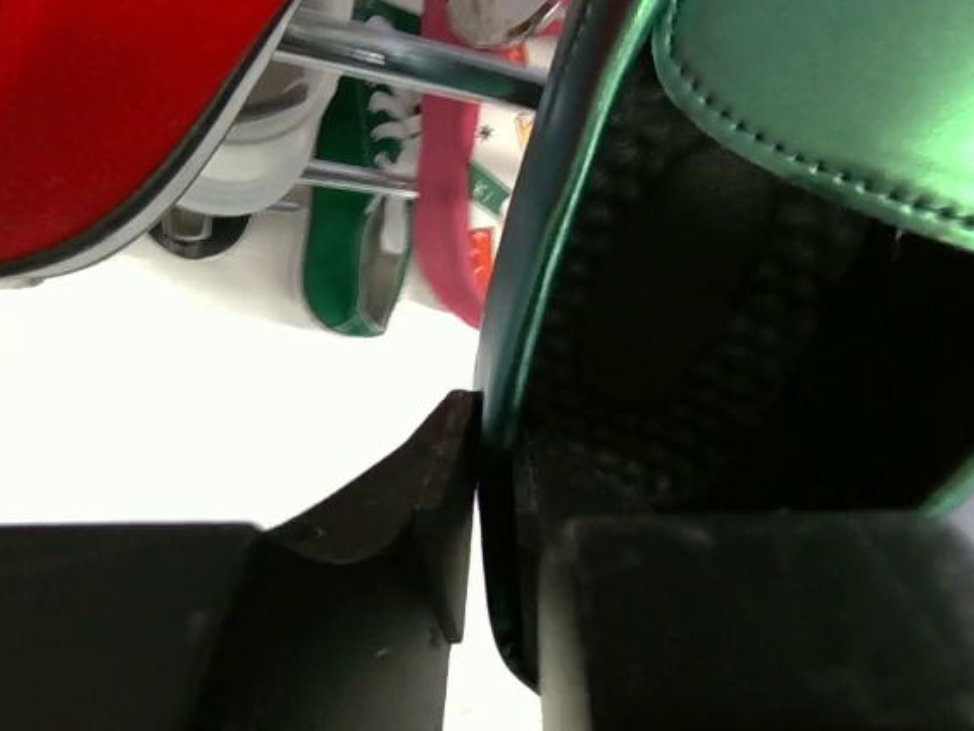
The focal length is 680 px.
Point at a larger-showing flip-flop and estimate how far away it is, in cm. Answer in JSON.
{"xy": [778, 292], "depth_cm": 16.2}
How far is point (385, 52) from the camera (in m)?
0.143
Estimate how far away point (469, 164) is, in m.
0.276
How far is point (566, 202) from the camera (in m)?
0.096
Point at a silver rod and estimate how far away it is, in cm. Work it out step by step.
Position in the image: (402, 59)
Edge pixels: (405, 87), (417, 38)
Size in pixels = √((417 - 405)² + (87 - 38)²) = 50 px
True size ≈ 1.0 cm
Depth = focal length × true size / size in pixels = 680 × 1.0 / 50 = 13.6 cm
